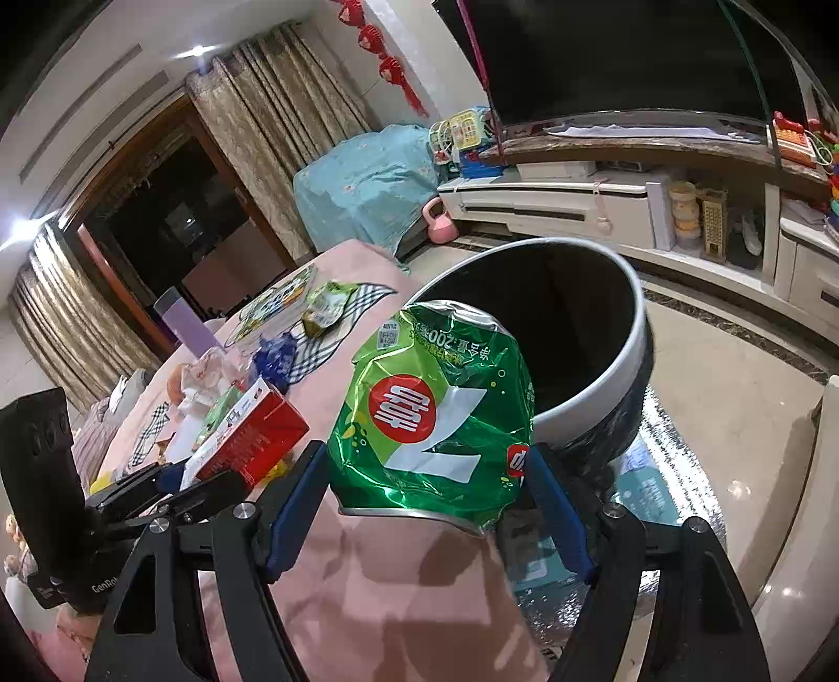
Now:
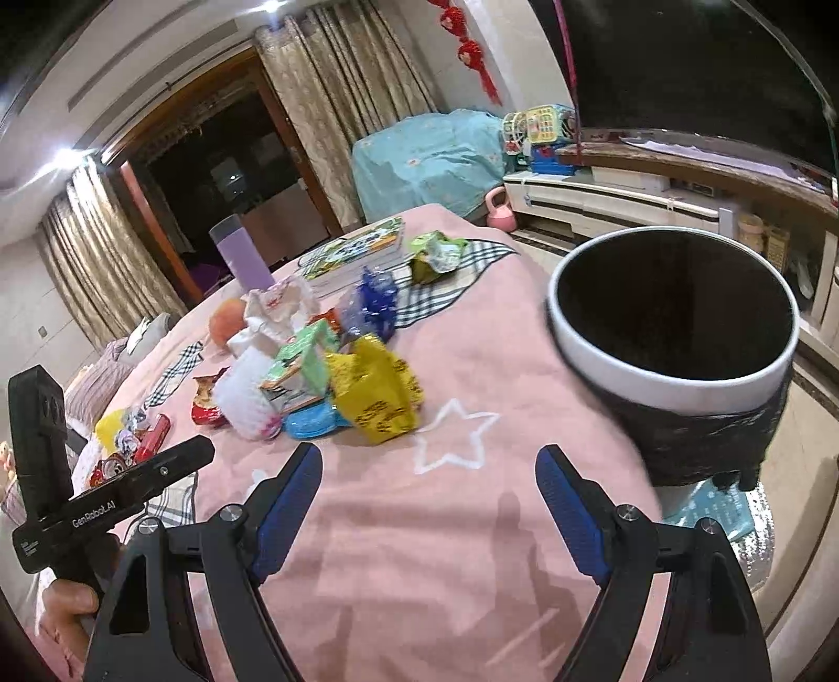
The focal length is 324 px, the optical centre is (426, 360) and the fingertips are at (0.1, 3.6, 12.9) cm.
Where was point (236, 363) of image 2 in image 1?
[180, 429]
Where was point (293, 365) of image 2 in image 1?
[211, 431]
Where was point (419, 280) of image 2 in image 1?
[312, 335]
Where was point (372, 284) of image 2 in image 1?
[267, 350]
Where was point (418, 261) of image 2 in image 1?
[305, 320]
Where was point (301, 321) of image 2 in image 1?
[225, 385]
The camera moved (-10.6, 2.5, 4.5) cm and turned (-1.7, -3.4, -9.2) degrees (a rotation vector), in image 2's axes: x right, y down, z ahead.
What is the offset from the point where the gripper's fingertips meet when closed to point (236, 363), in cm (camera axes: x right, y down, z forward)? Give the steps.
Same point in image 1: (180, 429)
Lens distortion: too large to triangulate
Depth ~ 26.9 cm
Right of the camera ~ -18.0 cm
Down from the camera ~ 0.3 cm
Offset = (right, down, depth) - fingertips = (-18.0, 0.3, 26.9) - (0.1, 3.6, 12.9) = (-18.1, -3.3, 14.0) cm
Is that point where the fingertips would close? no
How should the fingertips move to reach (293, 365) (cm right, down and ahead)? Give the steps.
Same point in image 1: (211, 431)
Lens distortion: too large to triangulate
Depth ~ 24.3 cm
Right of the camera ~ -10.6 cm
Down from the camera ~ 0.4 cm
Offset = (right, down, depth) - fingertips = (-10.6, 0.4, 24.3) - (0.1, 3.6, 12.9) = (-10.7, -3.2, 11.4) cm
Is that point where the fingertips would close? no
